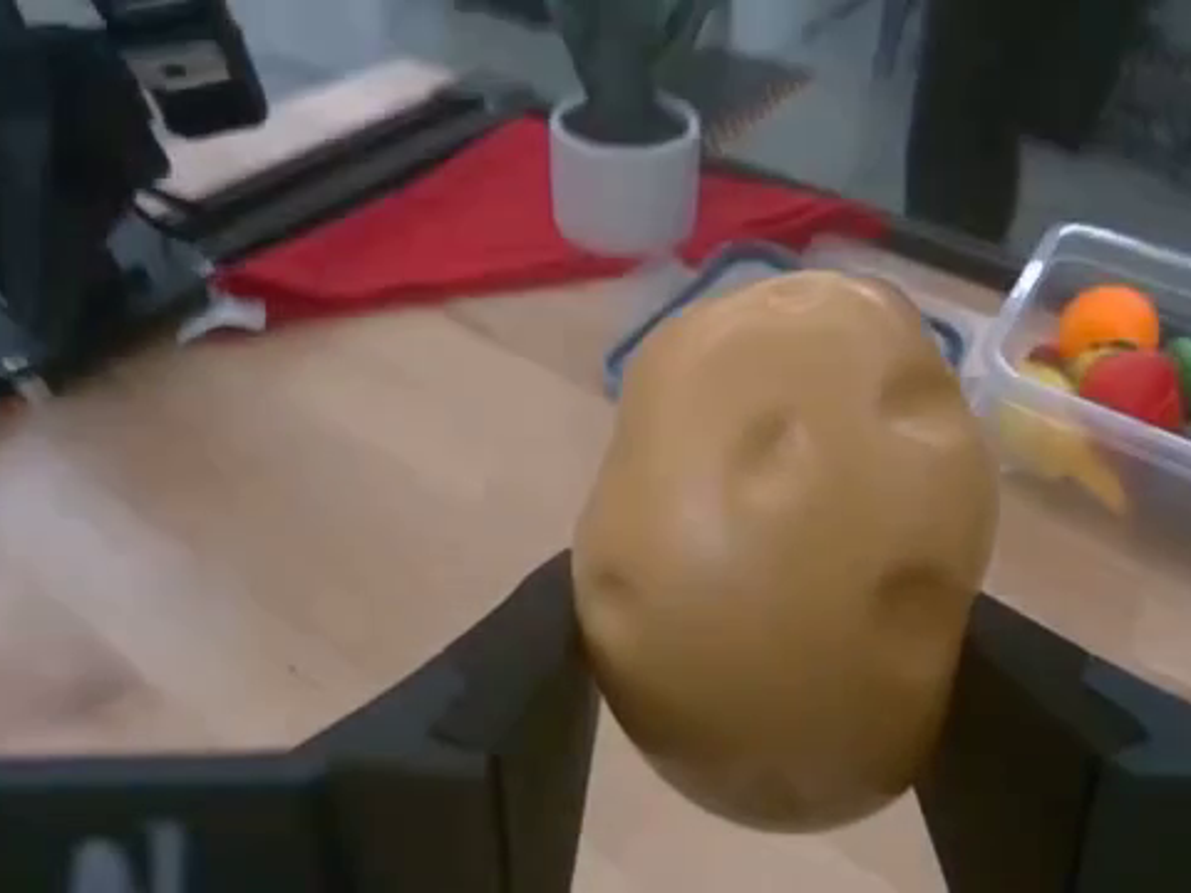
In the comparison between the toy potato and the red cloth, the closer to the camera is the toy potato.
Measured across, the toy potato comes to 4.2 centimeters.
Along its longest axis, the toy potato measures 6.1 centimeters.
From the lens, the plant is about 50.0 centimeters away.
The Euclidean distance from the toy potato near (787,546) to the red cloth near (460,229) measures 52.2 centimeters.
